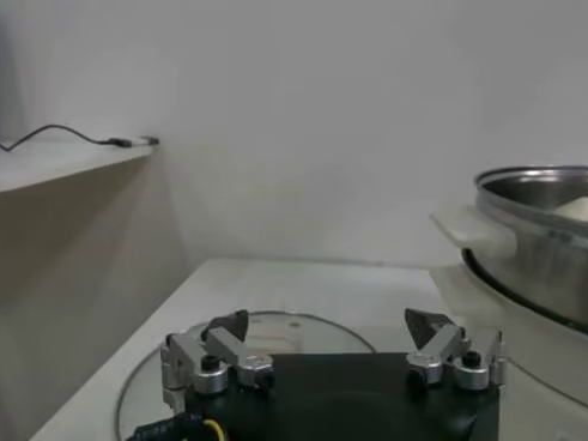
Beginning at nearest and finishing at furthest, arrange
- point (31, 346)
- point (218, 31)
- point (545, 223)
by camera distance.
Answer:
point (545, 223) → point (218, 31) → point (31, 346)

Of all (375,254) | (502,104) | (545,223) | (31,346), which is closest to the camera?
(545,223)

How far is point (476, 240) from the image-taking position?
29.0 centimetres

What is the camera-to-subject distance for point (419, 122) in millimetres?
633

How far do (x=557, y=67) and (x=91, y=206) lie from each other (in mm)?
843

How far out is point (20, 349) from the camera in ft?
3.016

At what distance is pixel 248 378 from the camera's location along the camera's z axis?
149 millimetres

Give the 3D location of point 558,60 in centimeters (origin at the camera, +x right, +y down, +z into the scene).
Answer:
(39.7, -23.9, 57.1)

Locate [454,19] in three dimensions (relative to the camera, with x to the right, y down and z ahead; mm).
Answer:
(242, -301, 582)

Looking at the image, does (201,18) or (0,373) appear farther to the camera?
(0,373)

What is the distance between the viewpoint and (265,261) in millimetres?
734

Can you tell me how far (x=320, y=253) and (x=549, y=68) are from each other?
1.539 feet

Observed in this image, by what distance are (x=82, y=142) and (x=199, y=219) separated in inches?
9.61

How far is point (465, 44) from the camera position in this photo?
0.589 m

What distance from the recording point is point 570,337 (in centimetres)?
25.0

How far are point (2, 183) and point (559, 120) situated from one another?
2.462 ft

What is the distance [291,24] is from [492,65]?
0.319 meters

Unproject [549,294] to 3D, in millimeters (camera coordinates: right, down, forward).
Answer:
(175, 50, 260)

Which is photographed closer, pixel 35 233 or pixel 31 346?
pixel 35 233

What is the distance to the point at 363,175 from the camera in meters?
0.674

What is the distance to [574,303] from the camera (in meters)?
0.246

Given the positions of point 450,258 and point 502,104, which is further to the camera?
point 450,258

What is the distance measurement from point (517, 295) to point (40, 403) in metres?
1.104
